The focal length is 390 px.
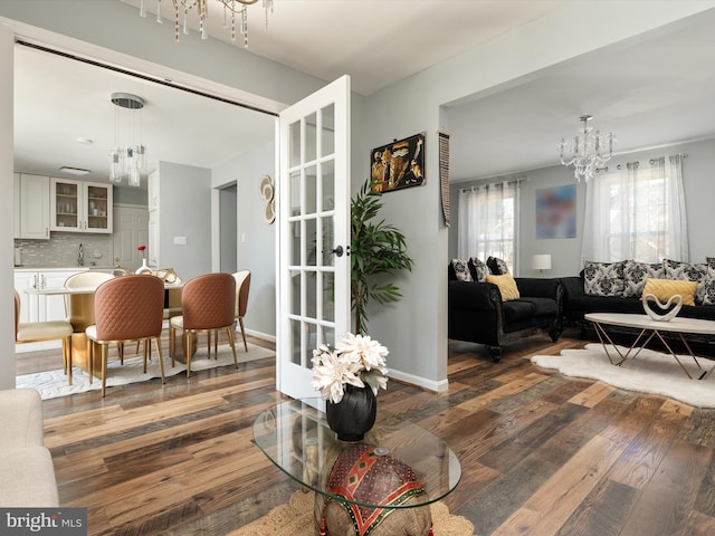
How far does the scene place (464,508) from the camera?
156 cm

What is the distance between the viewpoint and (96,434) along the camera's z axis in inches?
89.1

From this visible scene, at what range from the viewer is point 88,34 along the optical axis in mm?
2133

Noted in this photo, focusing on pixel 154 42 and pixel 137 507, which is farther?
pixel 154 42

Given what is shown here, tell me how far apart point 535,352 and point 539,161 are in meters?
3.45

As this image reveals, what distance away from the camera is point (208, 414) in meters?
2.57

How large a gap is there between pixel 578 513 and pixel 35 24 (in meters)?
3.34

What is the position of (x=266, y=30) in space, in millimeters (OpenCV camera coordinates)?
(-599, -1561, 2582)

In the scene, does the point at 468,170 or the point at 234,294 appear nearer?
the point at 234,294

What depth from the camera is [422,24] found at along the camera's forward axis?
252cm

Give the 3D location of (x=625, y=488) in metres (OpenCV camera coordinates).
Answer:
(1.16, 0.96, 1.71)

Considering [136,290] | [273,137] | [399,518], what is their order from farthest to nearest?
[273,137] > [136,290] > [399,518]

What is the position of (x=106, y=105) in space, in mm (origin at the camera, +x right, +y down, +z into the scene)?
(-2490, -1614, 3900)

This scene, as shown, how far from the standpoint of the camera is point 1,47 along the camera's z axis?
6.22 ft

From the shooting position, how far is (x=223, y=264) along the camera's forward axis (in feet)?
21.2

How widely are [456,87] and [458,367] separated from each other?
241 centimetres

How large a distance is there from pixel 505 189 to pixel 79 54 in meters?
6.52

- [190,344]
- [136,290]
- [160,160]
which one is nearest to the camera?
[136,290]

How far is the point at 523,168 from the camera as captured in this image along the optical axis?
676 cm

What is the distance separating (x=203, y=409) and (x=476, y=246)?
19.9 feet

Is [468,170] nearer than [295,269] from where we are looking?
No

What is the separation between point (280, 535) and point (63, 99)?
4286 mm

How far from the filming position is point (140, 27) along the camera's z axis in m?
2.32
